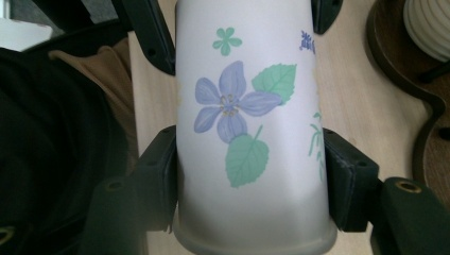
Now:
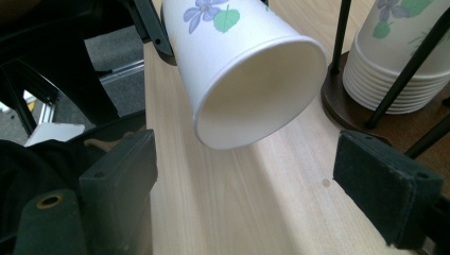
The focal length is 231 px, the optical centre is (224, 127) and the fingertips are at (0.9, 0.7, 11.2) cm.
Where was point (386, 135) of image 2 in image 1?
[442, 94]
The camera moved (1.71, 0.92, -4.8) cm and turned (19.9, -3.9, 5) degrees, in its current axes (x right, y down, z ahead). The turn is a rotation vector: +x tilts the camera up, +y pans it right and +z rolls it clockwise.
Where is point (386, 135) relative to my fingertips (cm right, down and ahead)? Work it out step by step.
Same point in image 1: (442, 94)
Lens distortion: small
Without the rotation = (442, 94) rotated by (-19.9, 3.9, -5) degrees = (472, 154)
Shift in x = 472 - 386 = 86 px
Pixels from centre = 472 - 224 = 248 px
Depth = (focal length × move right - pixels from centre × move ahead) / shift = (231 × 1.71 - 248 × (-4.8)) / 86 = (395.01 - (-1190.4)) / 86 = 1585.41 / 86 = 18.4 cm
Right of the camera ≈ 13.1 cm
Down from the camera ≈ 0.7 cm
From the fingertips = (right, down, depth) - fingertips = (13.1, 0.7, 18.4) - (0.9, 0.7, 11.2) = (12.2, 0.0, 7.2) cm
Between the fingers? no
